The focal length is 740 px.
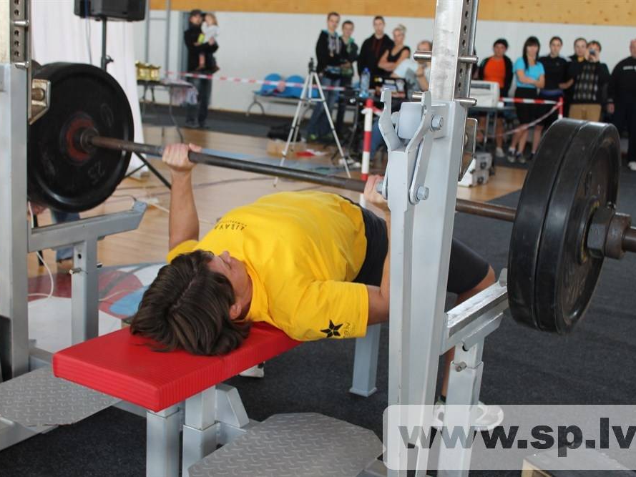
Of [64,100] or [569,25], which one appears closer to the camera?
[64,100]

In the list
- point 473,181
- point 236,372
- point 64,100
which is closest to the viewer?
point 236,372

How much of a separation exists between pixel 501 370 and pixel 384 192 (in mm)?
1739

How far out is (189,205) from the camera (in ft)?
7.61

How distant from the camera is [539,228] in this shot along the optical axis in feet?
4.61

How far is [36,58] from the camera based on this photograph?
559 cm

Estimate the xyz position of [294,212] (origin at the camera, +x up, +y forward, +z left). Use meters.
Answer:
(0.08, 2.10, 0.07)

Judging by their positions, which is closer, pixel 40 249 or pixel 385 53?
pixel 40 249

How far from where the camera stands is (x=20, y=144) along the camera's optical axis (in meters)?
2.13

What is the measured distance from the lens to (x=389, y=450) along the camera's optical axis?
5.37ft

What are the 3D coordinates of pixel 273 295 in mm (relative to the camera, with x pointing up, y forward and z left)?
(-147, 1897, 114)

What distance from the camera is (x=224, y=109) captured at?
13413mm

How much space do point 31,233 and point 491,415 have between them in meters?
1.58

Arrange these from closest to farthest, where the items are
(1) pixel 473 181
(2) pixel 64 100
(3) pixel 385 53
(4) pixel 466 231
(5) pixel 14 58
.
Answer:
(5) pixel 14 58, (2) pixel 64 100, (4) pixel 466 231, (1) pixel 473 181, (3) pixel 385 53

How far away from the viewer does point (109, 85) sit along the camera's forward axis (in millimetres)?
2597

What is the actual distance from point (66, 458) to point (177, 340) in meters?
0.70

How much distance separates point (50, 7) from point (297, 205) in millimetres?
4130

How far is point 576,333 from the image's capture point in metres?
3.35

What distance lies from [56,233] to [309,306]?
3.13ft

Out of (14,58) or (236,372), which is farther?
(14,58)

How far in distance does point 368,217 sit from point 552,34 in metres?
8.86

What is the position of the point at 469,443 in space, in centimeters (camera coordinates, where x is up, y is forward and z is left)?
(-53, 193, -39)

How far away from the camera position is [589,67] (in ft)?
29.4
